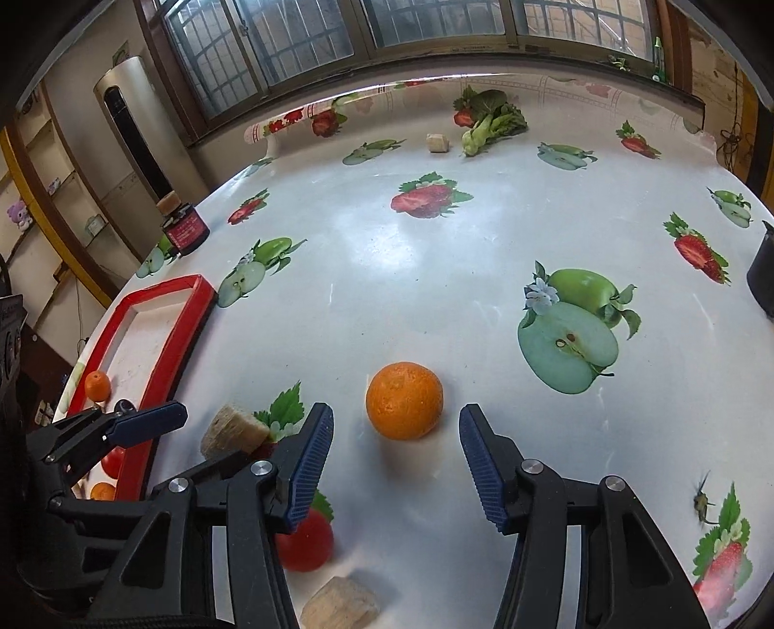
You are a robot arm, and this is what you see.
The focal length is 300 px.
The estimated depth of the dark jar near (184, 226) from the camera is 31.2 centimeters.
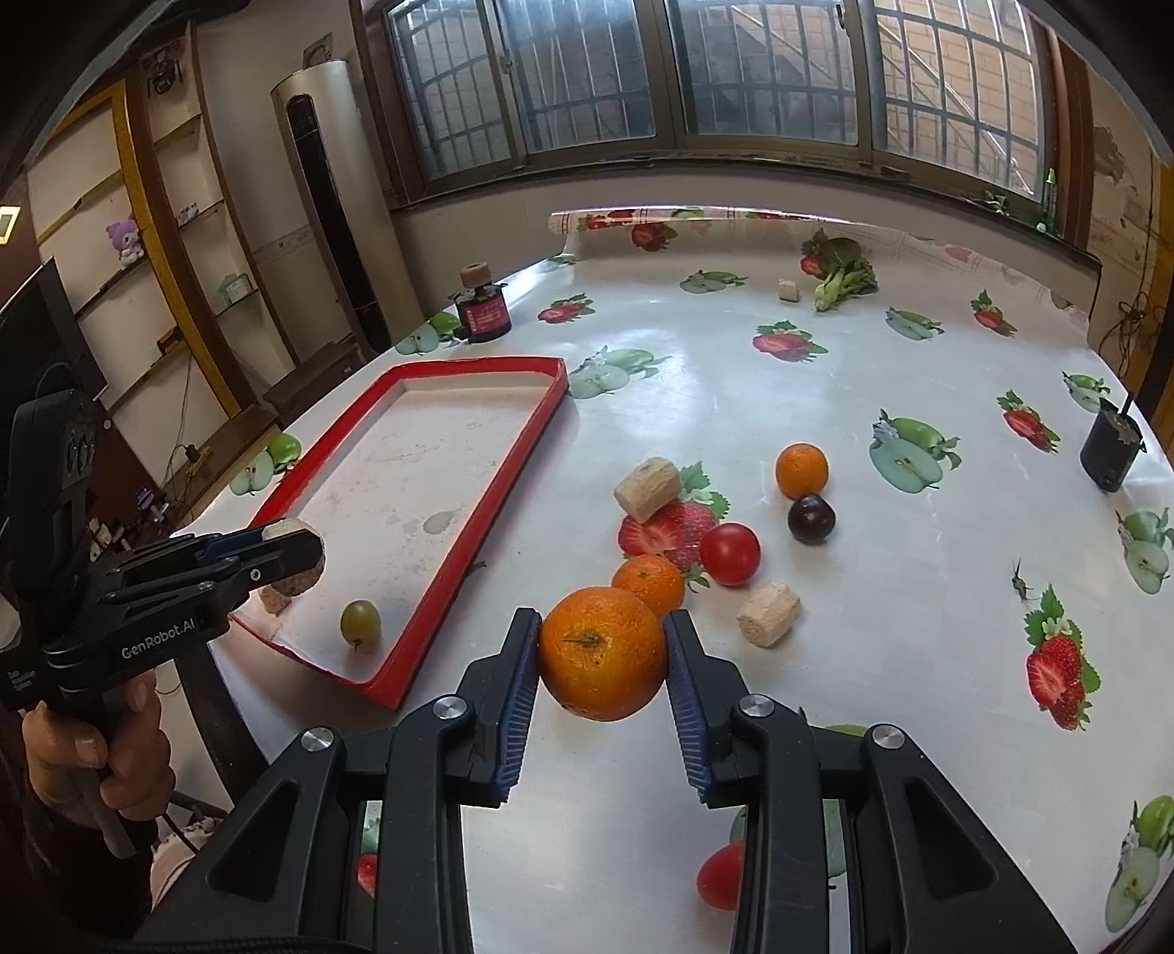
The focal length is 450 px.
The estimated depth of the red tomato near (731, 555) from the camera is 21.9 centimeters.
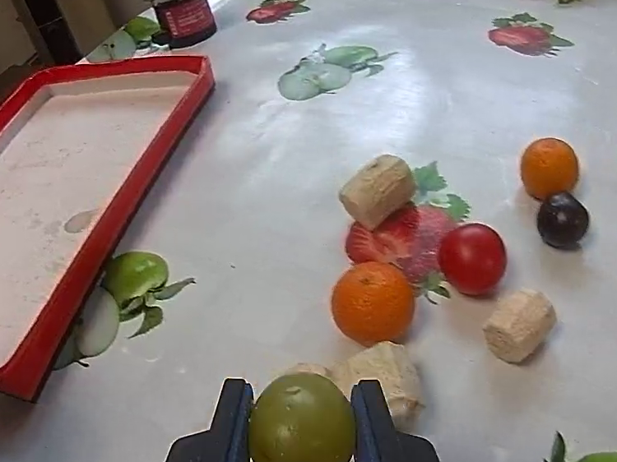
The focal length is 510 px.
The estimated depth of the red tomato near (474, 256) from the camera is 21.3 centimeters.
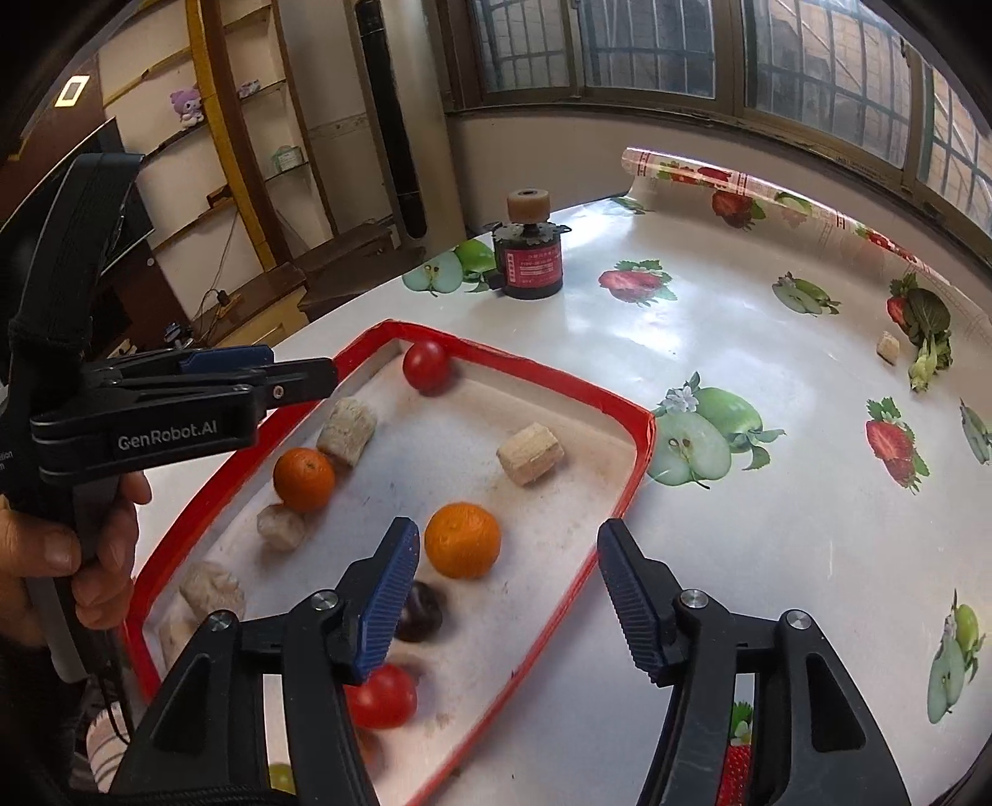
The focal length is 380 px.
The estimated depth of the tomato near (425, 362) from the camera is 23.3 centimeters.
